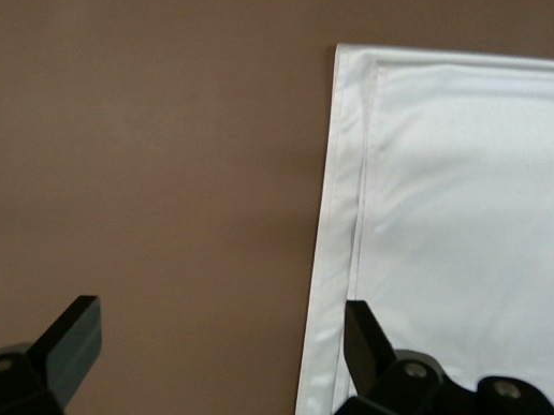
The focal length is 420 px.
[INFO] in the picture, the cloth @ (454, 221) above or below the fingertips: Above.
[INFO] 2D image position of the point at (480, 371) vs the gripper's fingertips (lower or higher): Lower.
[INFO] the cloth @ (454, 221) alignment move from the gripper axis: 24 centimetres to the right, 3 centimetres down.
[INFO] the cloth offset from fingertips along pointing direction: 30 centimetres.
